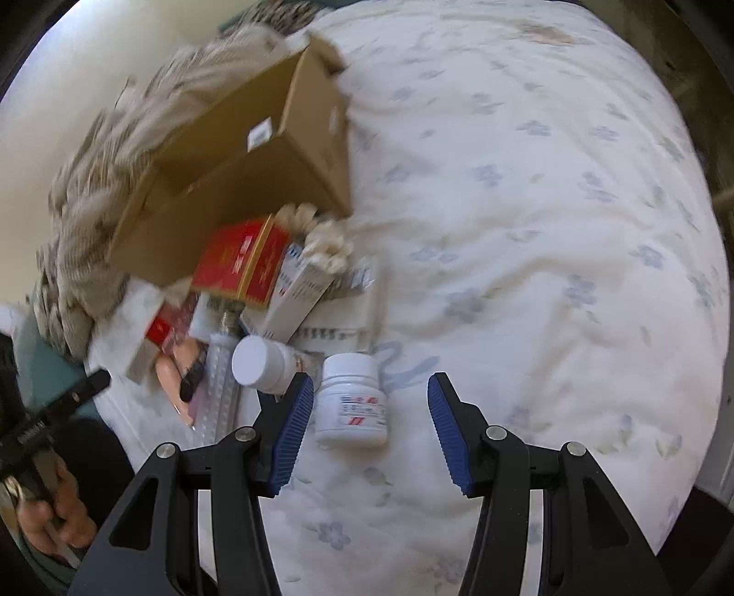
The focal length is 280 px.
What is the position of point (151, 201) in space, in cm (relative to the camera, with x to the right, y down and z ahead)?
(-30.5, -14.5, 28.8)

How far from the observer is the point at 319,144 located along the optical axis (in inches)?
7.29

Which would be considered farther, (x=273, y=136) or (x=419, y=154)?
(x=419, y=154)

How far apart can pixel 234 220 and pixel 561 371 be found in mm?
250

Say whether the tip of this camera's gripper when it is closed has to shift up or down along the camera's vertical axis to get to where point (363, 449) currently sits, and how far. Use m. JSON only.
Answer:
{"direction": "down", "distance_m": 0.050}

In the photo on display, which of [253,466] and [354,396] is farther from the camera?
[354,396]

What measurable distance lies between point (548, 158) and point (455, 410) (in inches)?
8.08

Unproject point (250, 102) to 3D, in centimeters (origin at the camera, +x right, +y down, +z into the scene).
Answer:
(-14.0, -23.9, 24.7)

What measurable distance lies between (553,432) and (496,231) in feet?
0.425

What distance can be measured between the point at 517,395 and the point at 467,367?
34 mm

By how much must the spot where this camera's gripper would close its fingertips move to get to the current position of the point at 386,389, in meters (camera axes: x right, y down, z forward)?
(0.010, 0.014, 0.035)

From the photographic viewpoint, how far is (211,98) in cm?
33.4

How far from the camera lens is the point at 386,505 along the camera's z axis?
13.6cm

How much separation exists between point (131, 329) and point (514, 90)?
22.84 inches

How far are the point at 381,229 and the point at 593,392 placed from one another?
17.9 cm

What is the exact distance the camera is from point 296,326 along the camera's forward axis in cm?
18.3

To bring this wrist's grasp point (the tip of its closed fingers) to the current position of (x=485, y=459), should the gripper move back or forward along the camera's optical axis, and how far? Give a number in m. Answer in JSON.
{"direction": "back", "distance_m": 0.065}

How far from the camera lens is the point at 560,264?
14.5cm

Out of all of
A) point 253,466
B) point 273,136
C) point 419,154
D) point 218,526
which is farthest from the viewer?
point 419,154

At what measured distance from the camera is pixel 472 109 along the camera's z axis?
0.681 ft

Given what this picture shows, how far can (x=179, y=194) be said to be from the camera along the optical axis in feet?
1.109

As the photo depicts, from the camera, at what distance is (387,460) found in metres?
0.147

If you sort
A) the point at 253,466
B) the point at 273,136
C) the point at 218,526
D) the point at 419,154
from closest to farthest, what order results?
the point at 218,526 → the point at 253,466 → the point at 273,136 → the point at 419,154

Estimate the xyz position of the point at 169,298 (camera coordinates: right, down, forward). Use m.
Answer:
(-0.247, -0.009, 0.287)

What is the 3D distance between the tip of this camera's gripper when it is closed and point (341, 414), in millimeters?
24

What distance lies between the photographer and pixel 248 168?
0.154 meters

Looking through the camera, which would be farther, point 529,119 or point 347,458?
point 529,119
